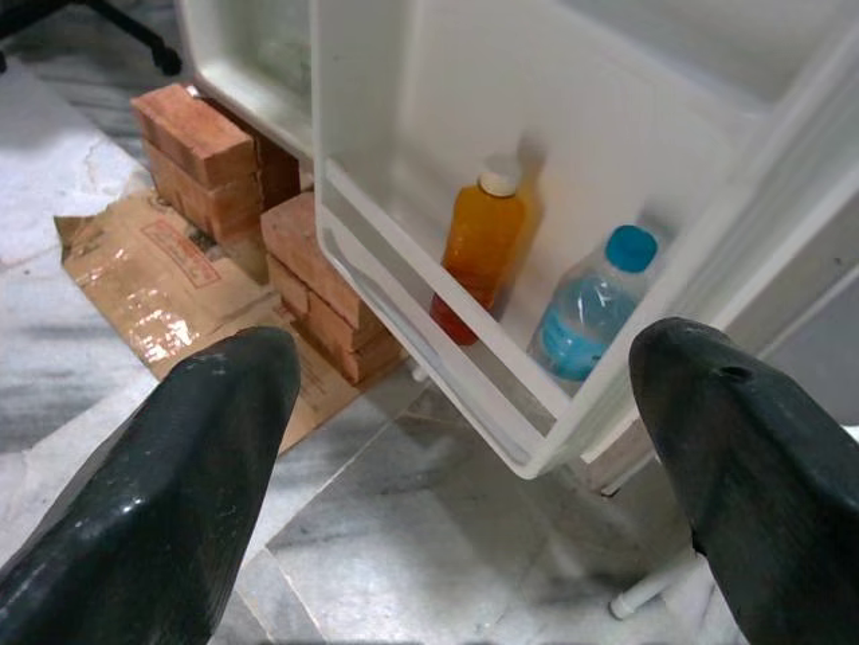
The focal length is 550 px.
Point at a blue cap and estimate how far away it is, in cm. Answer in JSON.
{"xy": [631, 249], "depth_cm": 32.6}
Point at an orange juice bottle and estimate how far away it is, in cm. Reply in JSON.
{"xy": [487, 222], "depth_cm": 41.1}
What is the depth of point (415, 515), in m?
0.730
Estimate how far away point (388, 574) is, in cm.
68.3
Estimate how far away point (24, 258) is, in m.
0.883
